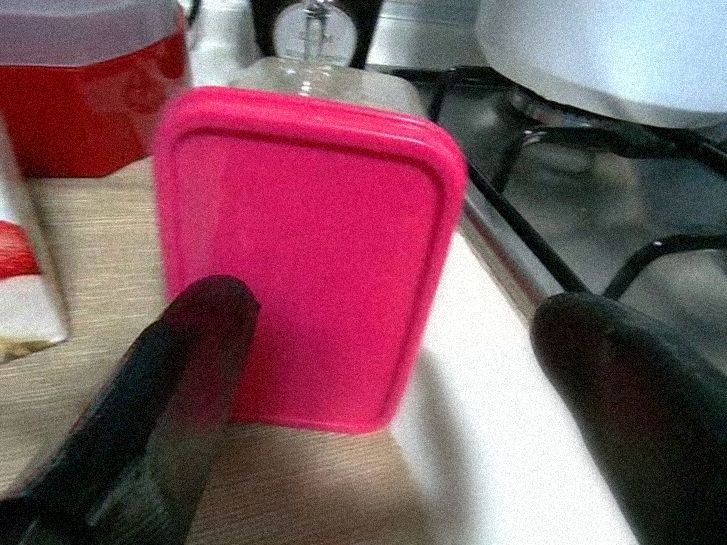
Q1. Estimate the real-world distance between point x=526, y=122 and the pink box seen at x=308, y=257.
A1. 269 mm.

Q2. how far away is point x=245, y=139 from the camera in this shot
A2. 91 mm.

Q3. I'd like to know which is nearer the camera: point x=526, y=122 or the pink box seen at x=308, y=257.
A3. The pink box seen at x=308, y=257.

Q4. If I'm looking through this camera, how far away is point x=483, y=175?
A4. 254 mm.

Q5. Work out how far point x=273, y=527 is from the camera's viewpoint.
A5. 114 mm.

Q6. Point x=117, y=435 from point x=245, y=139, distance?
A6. 58 mm.

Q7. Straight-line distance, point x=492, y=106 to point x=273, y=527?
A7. 316 mm.

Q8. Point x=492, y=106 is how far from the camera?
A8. 341 mm.

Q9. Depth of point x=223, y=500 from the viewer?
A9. 117 mm.

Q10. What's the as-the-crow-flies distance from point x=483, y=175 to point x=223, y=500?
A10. 204 mm.

